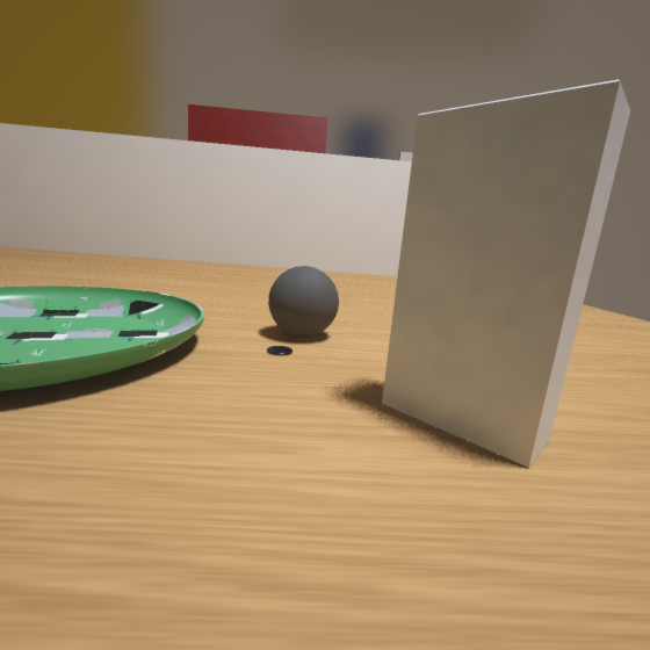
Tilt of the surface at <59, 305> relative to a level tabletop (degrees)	28
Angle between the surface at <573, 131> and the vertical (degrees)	0
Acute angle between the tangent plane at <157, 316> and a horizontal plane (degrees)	26
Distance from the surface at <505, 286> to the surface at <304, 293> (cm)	18.3
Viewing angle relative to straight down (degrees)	76
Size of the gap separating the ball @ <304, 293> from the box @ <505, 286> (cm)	10.9
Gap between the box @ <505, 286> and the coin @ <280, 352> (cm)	10.1
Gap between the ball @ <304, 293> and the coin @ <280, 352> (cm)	2.3
